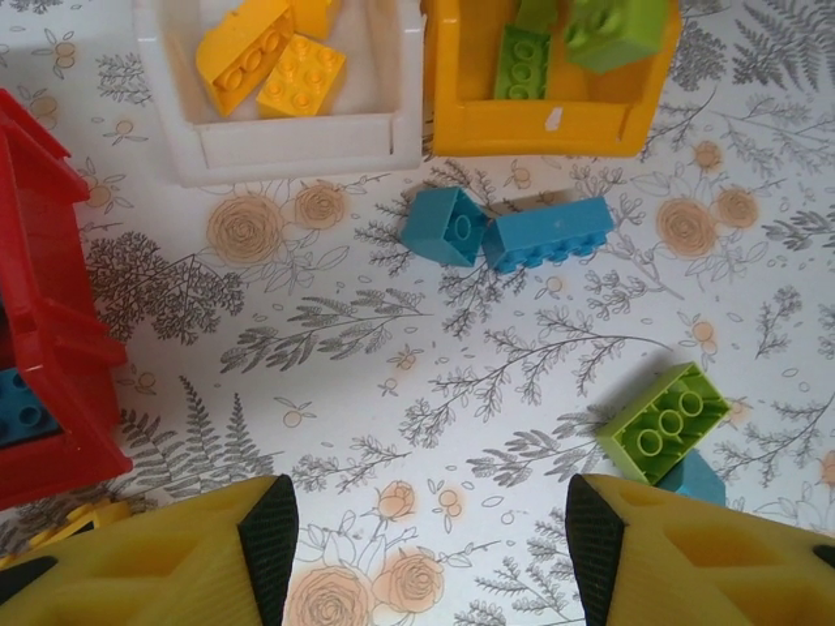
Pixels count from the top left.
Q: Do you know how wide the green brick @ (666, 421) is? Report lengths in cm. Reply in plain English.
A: Looks like 3 centimetres.
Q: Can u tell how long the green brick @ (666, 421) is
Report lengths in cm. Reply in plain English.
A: 7 centimetres end to end.
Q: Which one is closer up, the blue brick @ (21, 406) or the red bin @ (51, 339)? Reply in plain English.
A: Going with the red bin.
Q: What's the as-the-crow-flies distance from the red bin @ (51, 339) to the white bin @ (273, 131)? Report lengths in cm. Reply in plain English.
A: Straight line: 13 centimetres.
